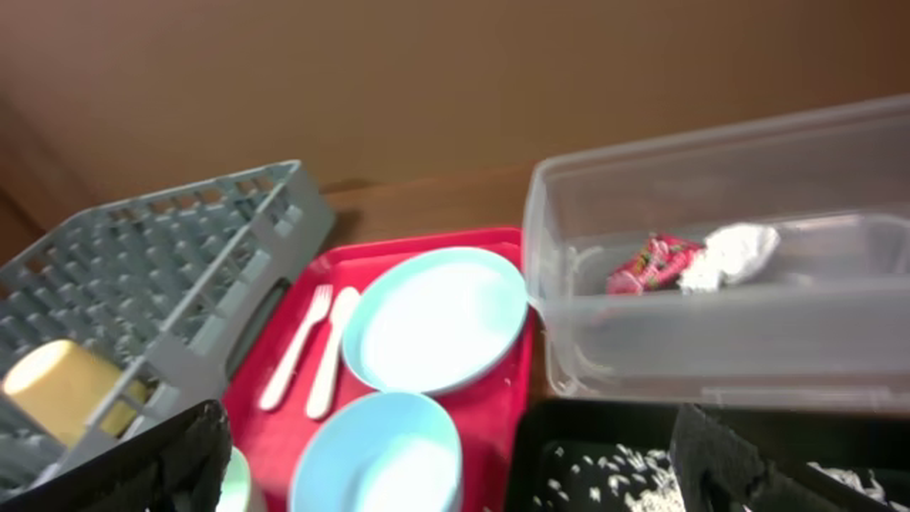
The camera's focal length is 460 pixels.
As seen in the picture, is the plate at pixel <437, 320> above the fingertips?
yes
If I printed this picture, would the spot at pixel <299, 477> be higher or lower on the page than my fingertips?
lower
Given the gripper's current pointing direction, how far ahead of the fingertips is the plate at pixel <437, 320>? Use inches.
12.2
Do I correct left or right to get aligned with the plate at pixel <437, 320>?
left
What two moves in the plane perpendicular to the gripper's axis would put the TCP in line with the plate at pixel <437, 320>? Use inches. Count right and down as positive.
-0.6, 6.8
